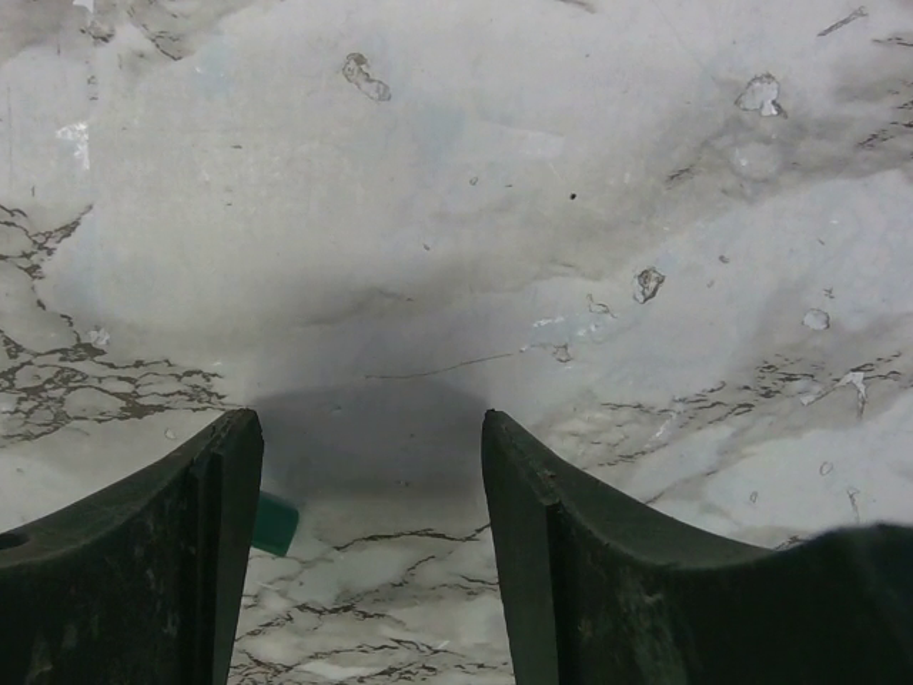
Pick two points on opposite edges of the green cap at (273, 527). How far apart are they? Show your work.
Actual span ≈ 1.5 cm
Endpoints: (265, 552), (282, 500)
Span in the image = √((282 - 265)² + (552 - 500)²) = 55 px
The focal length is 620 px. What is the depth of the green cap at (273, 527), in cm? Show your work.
Depth = focal length · actual span / span in the image = 620 · 1.5 / 55 = 16.9 cm
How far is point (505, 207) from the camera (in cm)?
14.0
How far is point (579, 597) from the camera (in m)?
0.069
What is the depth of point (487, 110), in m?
0.135
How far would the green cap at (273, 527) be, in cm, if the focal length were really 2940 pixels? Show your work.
Depth = focal length · actual span / span in the image = 2940 · 1.5 / 55 = 80.2 cm
